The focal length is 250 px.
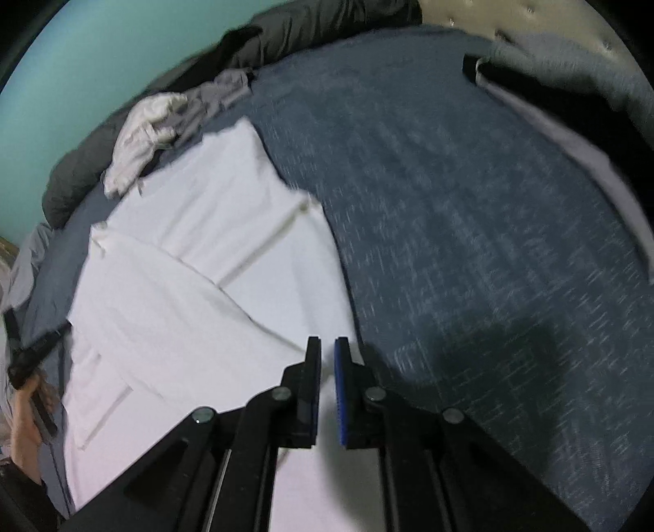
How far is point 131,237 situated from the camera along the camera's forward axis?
28.7cm

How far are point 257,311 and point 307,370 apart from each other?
90 millimetres

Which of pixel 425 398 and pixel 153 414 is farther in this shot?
pixel 153 414

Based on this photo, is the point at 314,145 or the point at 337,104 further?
the point at 337,104

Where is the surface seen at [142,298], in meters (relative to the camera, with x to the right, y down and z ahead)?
(-0.197, 0.018, 0.216)

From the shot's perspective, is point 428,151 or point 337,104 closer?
point 428,151

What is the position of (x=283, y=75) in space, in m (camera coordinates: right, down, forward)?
(-0.106, -0.496, 0.453)

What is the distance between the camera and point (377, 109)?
0.832ft

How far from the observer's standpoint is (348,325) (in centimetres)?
14.1

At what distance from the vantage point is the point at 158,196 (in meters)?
0.314

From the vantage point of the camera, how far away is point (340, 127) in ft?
0.838

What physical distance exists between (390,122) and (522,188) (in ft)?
0.523

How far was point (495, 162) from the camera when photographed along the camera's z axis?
0.531ft

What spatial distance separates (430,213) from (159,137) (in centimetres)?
58.1

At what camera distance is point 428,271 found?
14.4cm

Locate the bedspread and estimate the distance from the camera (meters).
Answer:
(490, 204), 0.148 meters

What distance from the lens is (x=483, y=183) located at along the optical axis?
15.8cm

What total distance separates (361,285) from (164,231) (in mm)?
250
